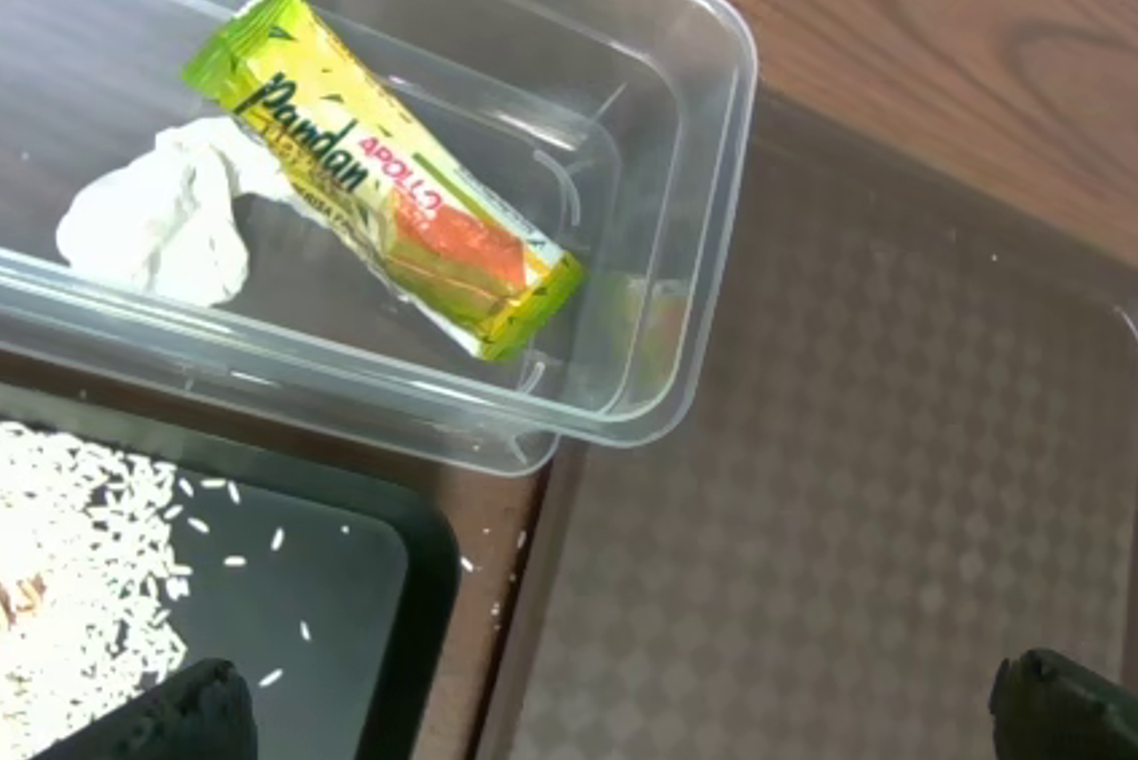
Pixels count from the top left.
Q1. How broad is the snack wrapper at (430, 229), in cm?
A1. My estimate is 4.4 centimetres.

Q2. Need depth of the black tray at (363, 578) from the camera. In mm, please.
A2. I'd estimate 288 millimetres.

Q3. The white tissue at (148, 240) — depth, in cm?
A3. Roughly 24.6 centimetres.

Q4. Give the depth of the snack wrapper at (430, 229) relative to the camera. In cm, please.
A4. Roughly 29.5 centimetres.

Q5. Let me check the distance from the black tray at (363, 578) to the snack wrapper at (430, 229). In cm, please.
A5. Around 11.9 centimetres.

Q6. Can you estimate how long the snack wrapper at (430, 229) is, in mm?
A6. 133 millimetres, roughly.

